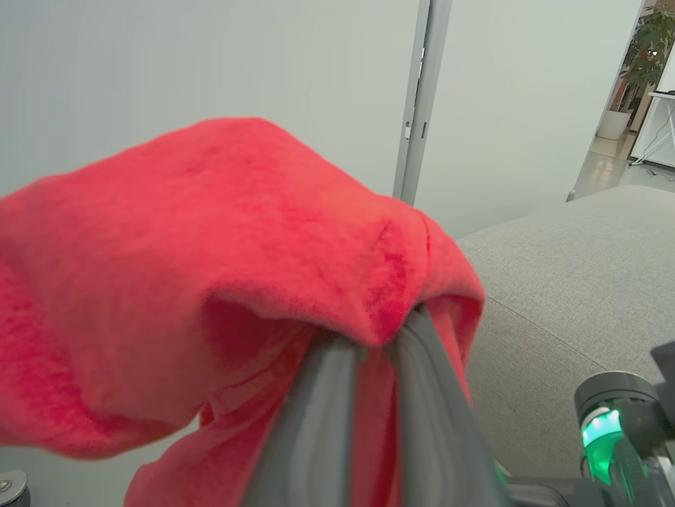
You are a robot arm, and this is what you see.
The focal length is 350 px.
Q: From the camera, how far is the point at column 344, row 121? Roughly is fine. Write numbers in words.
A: sixty-three centimetres
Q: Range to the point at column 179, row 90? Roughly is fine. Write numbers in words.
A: forty-seven centimetres
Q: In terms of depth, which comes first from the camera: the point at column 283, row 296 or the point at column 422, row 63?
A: the point at column 283, row 296
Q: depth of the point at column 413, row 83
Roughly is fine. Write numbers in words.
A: sixty-eight centimetres
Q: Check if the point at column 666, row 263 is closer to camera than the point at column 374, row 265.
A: no
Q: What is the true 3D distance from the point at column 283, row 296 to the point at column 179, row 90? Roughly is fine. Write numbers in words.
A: fifty centimetres
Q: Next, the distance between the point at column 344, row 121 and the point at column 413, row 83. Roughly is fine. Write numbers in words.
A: eighteen centimetres
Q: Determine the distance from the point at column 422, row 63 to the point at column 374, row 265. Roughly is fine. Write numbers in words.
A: seventy-three centimetres
